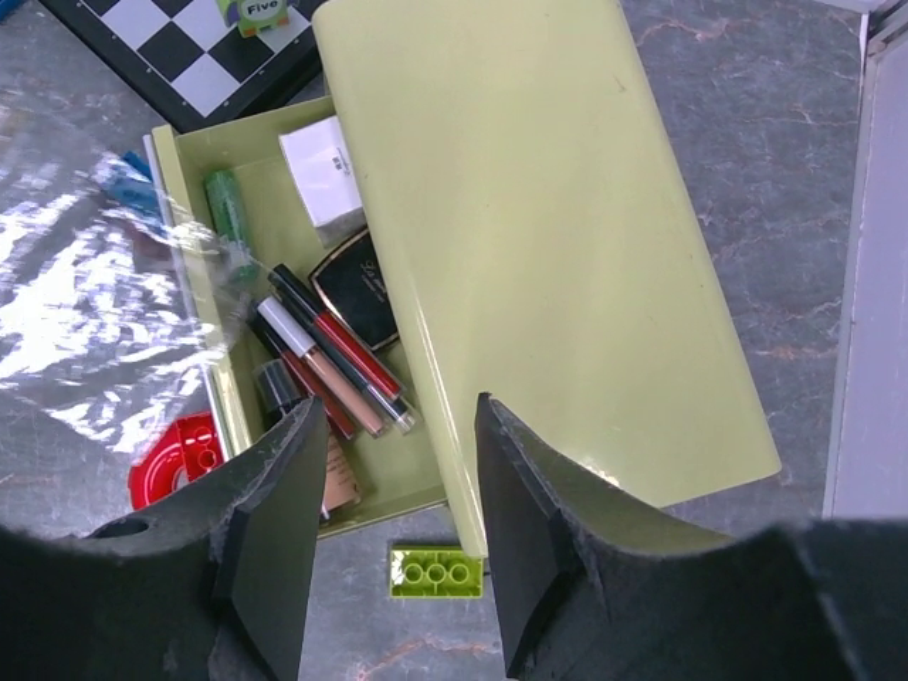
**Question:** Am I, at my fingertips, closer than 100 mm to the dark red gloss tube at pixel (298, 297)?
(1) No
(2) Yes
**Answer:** 1

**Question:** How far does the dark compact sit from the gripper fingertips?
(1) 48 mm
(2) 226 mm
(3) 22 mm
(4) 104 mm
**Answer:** 2

